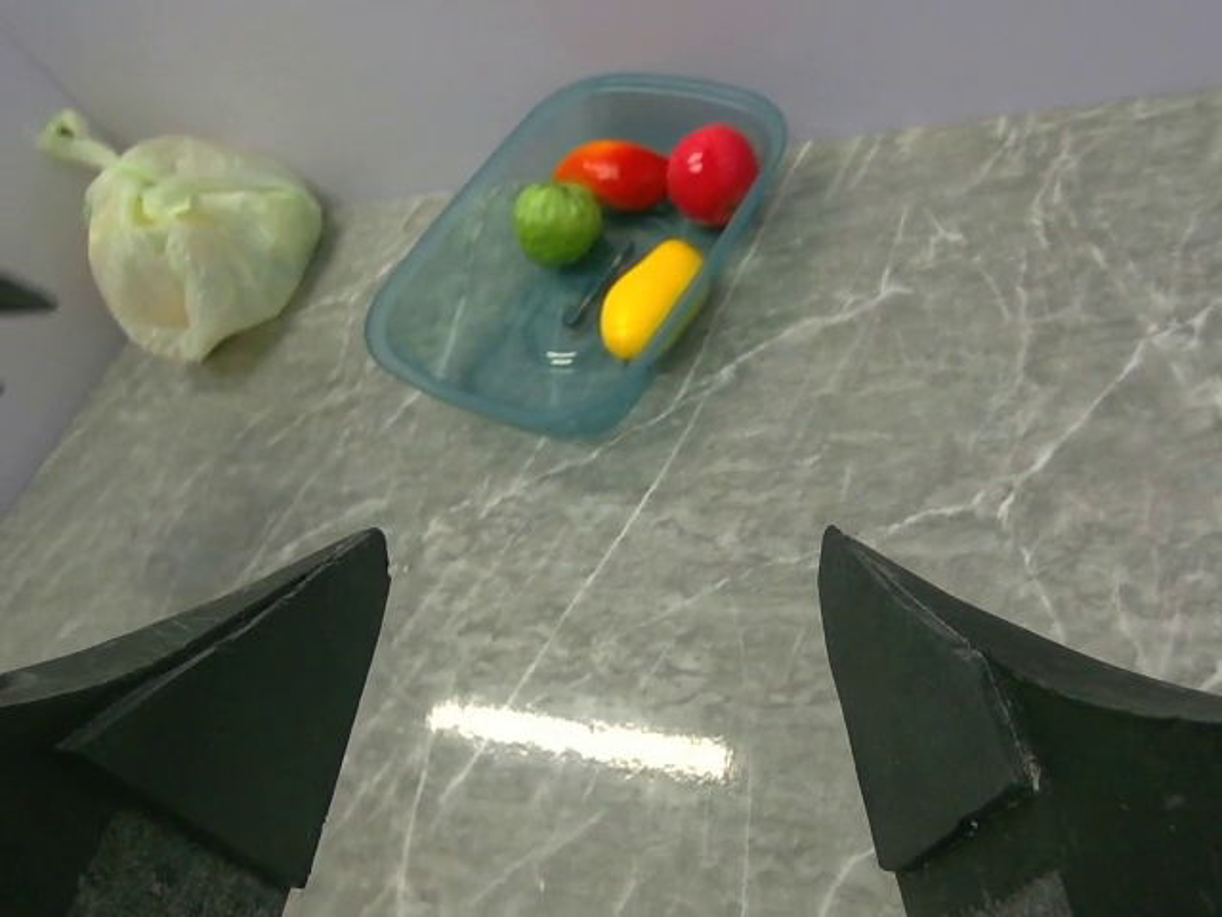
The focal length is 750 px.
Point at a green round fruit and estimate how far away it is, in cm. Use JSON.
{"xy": [558, 218], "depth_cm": 62.4}
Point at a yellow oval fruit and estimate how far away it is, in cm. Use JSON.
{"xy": [646, 295], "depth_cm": 56.4}
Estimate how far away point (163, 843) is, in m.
0.079
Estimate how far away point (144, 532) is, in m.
0.682
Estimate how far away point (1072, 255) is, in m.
0.533
